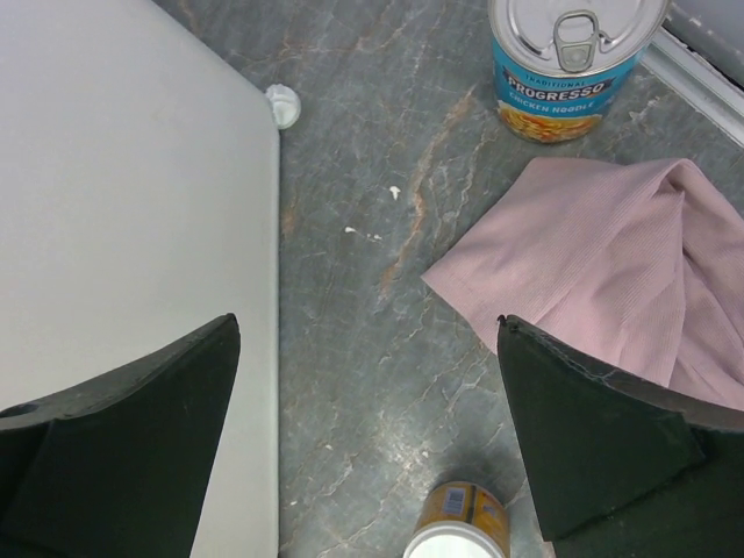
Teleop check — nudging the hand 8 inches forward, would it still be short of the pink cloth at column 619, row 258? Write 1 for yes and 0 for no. 0
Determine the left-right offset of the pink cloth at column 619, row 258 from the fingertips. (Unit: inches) 5.9 to the right
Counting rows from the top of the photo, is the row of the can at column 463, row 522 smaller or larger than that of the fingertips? larger
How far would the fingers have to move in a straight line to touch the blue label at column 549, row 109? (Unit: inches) 7.7
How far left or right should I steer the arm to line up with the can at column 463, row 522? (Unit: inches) 2.3 to the right
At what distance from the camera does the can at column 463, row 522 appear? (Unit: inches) 11.0
